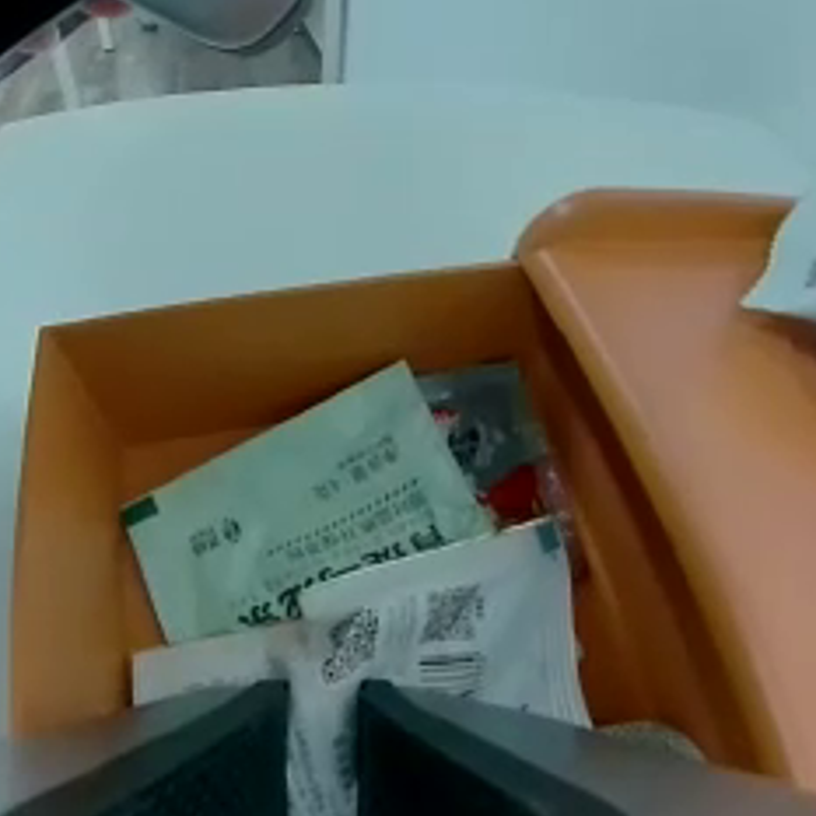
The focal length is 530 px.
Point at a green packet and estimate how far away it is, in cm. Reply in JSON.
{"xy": [355, 485], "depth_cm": 13.5}
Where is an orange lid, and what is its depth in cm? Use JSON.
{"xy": [751, 404], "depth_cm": 9.4}
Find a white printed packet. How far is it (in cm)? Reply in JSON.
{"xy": [814, 285], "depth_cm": 9.1}
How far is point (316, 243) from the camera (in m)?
0.220
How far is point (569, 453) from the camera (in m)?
0.131
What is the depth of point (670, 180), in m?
0.275
